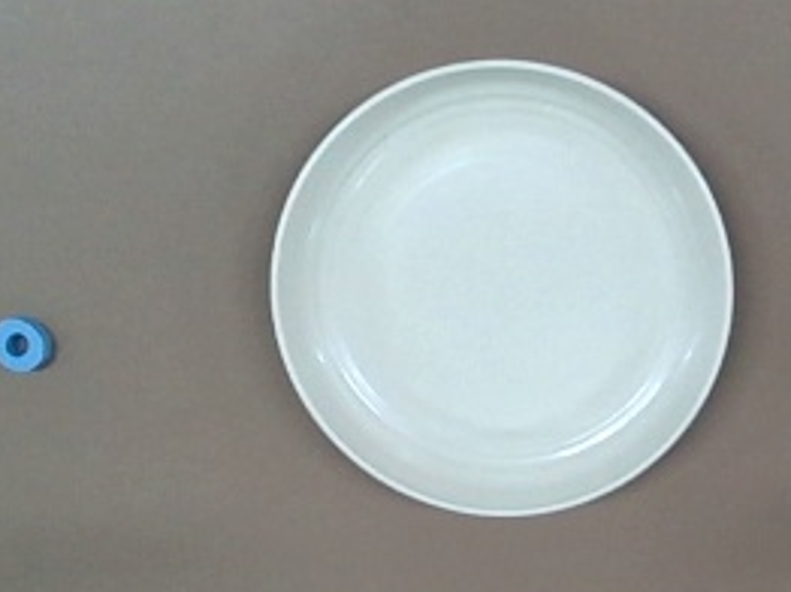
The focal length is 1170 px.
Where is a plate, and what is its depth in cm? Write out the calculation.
Location: (502, 264)
Edge pixels: (273, 288), (732, 288)
Size in the image = 732 - 273 = 459 px
Real size ≈ 19.7 cm
Depth = focal length · real size / size in the image = 1170 · 19.7 / 459 = 50.2 cm
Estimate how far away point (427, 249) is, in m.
0.52
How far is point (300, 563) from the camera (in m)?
0.56
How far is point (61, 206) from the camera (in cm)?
52.2
